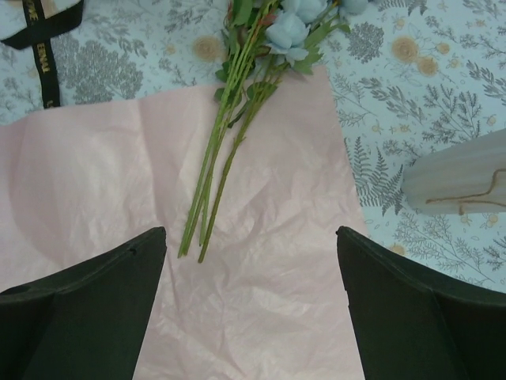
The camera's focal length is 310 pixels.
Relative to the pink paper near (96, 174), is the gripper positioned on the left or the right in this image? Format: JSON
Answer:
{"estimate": "right"}
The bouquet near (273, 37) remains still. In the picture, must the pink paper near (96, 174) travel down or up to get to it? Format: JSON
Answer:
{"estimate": "up"}
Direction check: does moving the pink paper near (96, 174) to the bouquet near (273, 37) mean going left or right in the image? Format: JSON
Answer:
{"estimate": "right"}
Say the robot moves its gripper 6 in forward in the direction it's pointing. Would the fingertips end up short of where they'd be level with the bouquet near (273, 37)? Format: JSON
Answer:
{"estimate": true}
